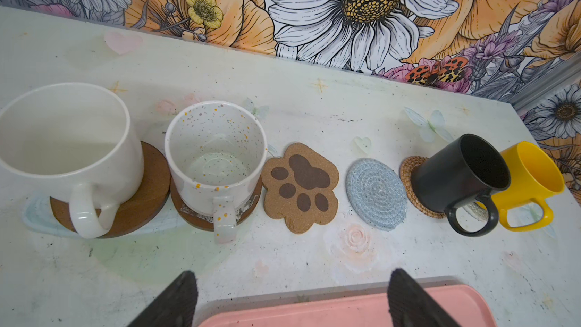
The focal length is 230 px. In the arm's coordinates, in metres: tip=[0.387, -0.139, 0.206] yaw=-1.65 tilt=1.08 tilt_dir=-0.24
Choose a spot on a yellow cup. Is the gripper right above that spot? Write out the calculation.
Yellow cup: at (532, 182)
Where the gripper would land: (241, 308)
Error right in the image ≈ 0.377 m
Error up in the image ≈ 0.135 m
Image right, in the arm's axes = (cos(yaw), sin(yaw)) = (cos(-1.65), sin(-1.65)) = (-0.079, -0.997)
Image up, in the arm's axes = (-sin(yaw), cos(yaw)) = (0.997, -0.079)
Move = error right × image right + error up × image up = 0.377 × (-0.079, -0.997) + 0.135 × (0.997, -0.079) = (0.105, -0.387) m
Target = tip + move = (0.387, -0.139) + (0.105, -0.387) = (0.492, -0.526) m
Distance to move = √(0.105² + (-0.387)²) = 0.401 m
Lined up (within 0.02 m)? 0.401 ≥ 0.02, so no
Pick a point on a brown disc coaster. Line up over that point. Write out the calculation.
Brown disc coaster: at (139, 199)
Where the gripper would land: (241, 308)
Error right in the image ≈ -0.124 m
Error up in the image ≈ 0.094 m
Image right, in the arm's axes = (cos(yaw), sin(yaw)) = (cos(-1.65), sin(-1.65)) = (-0.079, -0.997)
Image up, in the arm's axes = (-sin(yaw), cos(yaw)) = (0.997, -0.079)
Move = error right × image right + error up × image up = -0.124 × (-0.079, -0.997) + 0.094 × (0.997, -0.079) = (0.104, 0.116) m
Target = tip + move = (0.387, -0.139) + (0.104, 0.116) = (0.491, -0.023) m
Distance to move = √(0.104² + 0.116²) = 0.156 m
Already lined up (within 0.02 m)? 0.156 ≥ 0.02, so no
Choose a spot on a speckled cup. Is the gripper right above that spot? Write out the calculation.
Speckled cup: at (216, 160)
Where the gripper would land: (241, 308)
Error right in the image ≈ -0.051 m
Error up in the image ≈ 0.147 m
Image right, in the arm's axes = (cos(yaw), sin(yaw)) = (cos(-1.65), sin(-1.65)) = (-0.079, -0.997)
Image up, in the arm's axes = (-sin(yaw), cos(yaw)) = (0.997, -0.079)
Move = error right × image right + error up × image up = -0.051 × (-0.079, -0.997) + 0.147 × (0.997, -0.079) = (0.151, 0.039) m
Target = tip + move = (0.387, -0.139) + (0.151, 0.039) = (0.538, -0.100) m
Distance to move = √(0.151² + 0.039²) = 0.156 m
Lined up (within 0.02 m)? 0.156 ≥ 0.02, so no
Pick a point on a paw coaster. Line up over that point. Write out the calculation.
Paw coaster: at (299, 187)
Where the gripper would land: (241, 308)
Error right in the image ≈ 0.064 m
Error up in the image ≈ 0.133 m
Image right, in the arm's axes = (cos(yaw), sin(yaw)) = (cos(-1.65), sin(-1.65)) = (-0.079, -0.997)
Image up, in the arm's axes = (-sin(yaw), cos(yaw)) = (0.997, -0.079)
Move = error right × image right + error up × image up = 0.064 × (-0.079, -0.997) + 0.133 × (0.997, -0.079) = (0.128, -0.074) m
Target = tip + move = (0.387, -0.139) + (0.128, -0.074) = (0.515, -0.213) m
Distance to move = √(0.128² + (-0.074)²) = 0.148 m
Already lined up (within 0.02 m)? 0.148 ≥ 0.02, so no
